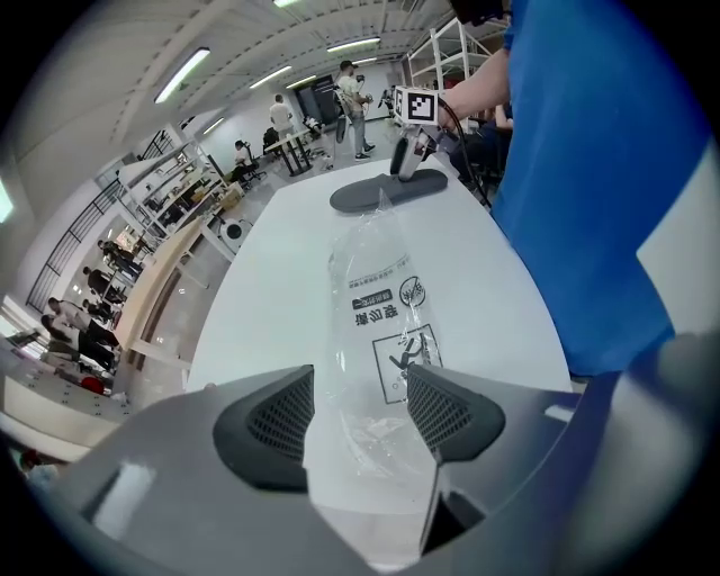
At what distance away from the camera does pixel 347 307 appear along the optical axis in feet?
0.804

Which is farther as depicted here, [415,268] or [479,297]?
[415,268]

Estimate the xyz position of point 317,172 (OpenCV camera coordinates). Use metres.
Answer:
(-0.766, -2.175, 2.913)

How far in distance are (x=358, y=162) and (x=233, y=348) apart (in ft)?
11.611

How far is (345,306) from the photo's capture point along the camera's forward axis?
0.247 metres

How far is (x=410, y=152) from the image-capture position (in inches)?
11.07

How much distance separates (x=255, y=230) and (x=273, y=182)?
3.848 meters

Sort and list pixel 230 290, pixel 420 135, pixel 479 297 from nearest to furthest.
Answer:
pixel 479 297 < pixel 420 135 < pixel 230 290

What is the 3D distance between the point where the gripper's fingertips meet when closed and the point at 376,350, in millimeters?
97

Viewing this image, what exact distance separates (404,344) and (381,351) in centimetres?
2.9

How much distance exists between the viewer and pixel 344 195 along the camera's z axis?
0.382 metres

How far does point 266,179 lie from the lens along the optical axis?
11.977ft

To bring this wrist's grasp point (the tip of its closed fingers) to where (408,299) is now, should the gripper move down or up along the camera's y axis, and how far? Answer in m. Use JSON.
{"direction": "up", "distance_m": 0.032}

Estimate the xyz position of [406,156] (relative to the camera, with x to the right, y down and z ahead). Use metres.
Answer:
(0.101, -0.261, 0.292)

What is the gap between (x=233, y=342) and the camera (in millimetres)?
259

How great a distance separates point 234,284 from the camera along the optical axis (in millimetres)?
347

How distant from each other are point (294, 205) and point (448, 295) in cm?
49.1

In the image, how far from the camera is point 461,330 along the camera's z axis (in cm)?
19.0

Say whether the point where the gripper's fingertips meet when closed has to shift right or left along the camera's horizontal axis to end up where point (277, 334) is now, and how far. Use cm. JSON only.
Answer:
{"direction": "left", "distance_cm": 13.5}

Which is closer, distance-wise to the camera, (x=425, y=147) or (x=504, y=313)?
(x=504, y=313)

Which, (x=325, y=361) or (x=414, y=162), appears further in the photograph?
(x=414, y=162)

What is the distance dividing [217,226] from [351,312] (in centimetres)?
411.3

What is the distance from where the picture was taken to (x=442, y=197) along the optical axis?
333mm

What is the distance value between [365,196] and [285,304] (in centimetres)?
28.5

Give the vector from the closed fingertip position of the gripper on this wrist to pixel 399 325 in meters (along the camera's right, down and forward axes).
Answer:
(0.047, 0.000, 0.101)

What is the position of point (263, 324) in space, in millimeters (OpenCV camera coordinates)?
(-161, 70, 266)

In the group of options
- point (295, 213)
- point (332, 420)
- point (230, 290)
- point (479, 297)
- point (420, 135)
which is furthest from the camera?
point (295, 213)
